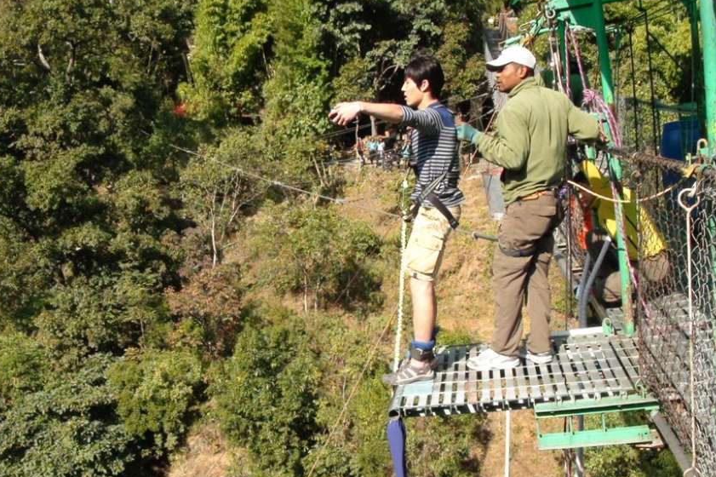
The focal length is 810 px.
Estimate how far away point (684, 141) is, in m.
5.309
